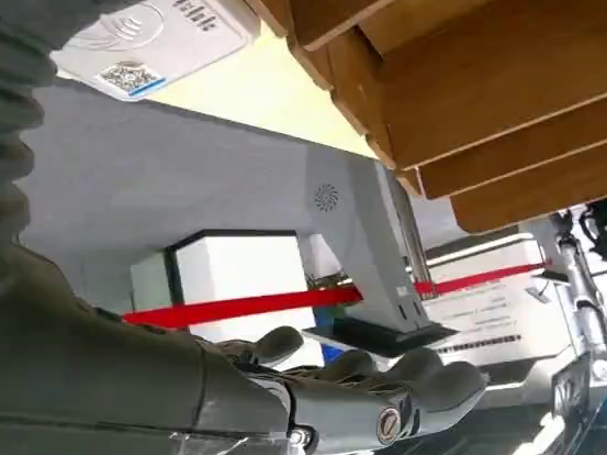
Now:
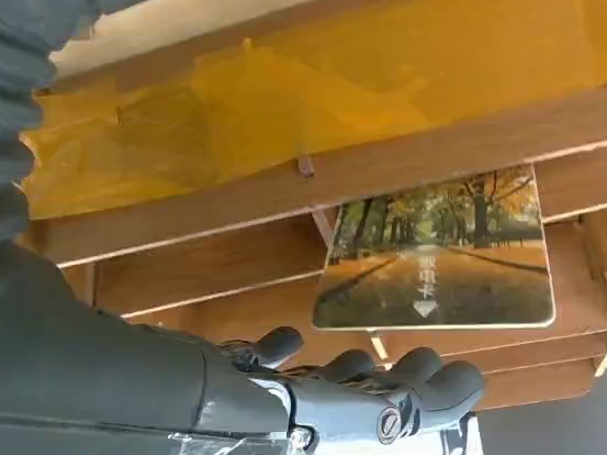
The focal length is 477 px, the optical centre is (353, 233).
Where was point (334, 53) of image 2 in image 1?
out of view
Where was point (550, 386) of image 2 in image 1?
out of view
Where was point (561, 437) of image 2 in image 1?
out of view
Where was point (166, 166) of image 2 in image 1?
out of view
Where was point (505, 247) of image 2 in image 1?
out of view
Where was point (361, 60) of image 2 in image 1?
out of view
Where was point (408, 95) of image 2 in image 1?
out of view
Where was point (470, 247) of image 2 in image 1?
out of view
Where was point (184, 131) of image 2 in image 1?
out of view
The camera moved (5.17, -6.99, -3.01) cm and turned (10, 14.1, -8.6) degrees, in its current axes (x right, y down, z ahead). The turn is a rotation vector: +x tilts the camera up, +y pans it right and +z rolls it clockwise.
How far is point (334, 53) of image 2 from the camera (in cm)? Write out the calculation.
Same point in image 1: out of view, so can't triangulate
Depth ≈ 14.7 cm
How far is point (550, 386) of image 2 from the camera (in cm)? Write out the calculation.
Same point in image 1: out of view, so can't triangulate
Depth ≈ 23.7 cm
